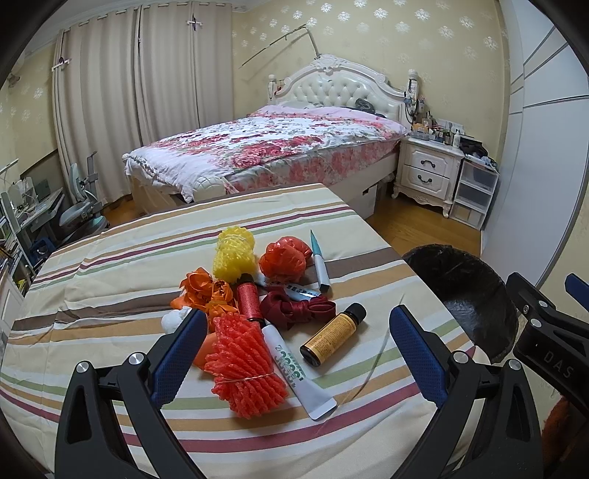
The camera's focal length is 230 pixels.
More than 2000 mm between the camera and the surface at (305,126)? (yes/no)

No

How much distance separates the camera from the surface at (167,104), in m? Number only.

2.017

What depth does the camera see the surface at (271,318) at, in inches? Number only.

7.9

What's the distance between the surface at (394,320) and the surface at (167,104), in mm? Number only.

3102

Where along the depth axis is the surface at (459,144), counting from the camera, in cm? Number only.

136.4

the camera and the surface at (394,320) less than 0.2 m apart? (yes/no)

Yes

